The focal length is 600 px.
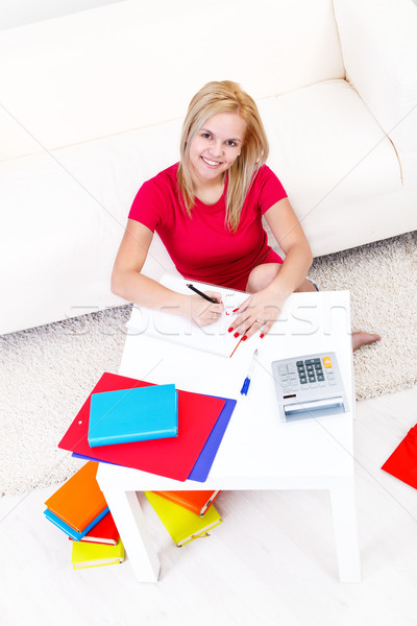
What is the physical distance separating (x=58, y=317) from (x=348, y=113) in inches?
45.3

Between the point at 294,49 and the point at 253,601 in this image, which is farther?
the point at 294,49

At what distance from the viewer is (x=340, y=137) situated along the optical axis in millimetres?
1884

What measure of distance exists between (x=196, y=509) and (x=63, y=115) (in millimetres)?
1365

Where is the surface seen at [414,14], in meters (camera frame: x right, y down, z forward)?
(0.63, -0.92, 1.86)

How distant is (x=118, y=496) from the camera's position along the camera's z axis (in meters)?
1.17

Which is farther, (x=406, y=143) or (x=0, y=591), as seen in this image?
(x=406, y=143)

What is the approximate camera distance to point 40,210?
1.85 metres

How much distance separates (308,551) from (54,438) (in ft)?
2.59

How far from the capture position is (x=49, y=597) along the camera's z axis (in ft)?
4.72

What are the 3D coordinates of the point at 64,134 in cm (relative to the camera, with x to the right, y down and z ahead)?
(-50, -61, 208)

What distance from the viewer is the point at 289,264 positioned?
4.99 ft

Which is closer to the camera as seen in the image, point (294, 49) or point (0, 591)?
point (0, 591)

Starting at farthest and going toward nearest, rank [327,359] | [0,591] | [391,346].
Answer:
1. [391,346]
2. [0,591]
3. [327,359]

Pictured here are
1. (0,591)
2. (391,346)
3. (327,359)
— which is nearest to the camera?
(327,359)

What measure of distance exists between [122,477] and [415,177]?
4.35ft

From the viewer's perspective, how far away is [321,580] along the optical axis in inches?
54.1

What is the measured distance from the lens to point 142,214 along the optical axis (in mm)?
1535

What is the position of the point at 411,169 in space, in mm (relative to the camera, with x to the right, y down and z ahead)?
(628, -444, 1871)

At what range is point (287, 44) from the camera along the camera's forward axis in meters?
2.05

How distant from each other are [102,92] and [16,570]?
148 centimetres

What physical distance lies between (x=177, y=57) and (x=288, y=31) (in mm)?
382

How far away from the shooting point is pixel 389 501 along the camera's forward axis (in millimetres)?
1486
